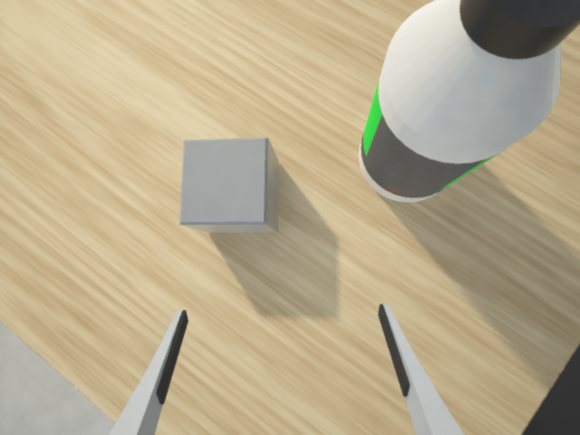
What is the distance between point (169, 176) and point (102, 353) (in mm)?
123

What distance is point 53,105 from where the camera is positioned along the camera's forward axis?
10.14 inches

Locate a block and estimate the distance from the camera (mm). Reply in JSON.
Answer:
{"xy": [229, 186], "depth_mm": 187}

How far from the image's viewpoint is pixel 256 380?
0.22 m

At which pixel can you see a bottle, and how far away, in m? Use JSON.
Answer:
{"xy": [461, 90], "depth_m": 0.109}

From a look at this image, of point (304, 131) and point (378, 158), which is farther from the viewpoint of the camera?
point (304, 131)

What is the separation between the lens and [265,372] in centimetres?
21.8

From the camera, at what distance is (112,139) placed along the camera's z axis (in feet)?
0.82

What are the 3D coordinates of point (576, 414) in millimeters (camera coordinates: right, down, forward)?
(438, 301, 542)

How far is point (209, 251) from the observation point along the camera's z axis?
0.23 metres

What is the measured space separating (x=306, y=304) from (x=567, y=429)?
587 millimetres

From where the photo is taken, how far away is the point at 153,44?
0.840 feet

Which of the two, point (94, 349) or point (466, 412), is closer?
point (466, 412)

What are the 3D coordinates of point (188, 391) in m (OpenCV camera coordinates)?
(-0.063, 0.109, 0.221)

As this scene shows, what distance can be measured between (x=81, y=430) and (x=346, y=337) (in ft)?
3.29

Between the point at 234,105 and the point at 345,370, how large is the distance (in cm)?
18.6

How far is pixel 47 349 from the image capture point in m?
0.23

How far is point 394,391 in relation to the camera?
20.9 centimetres

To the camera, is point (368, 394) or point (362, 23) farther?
point (362, 23)
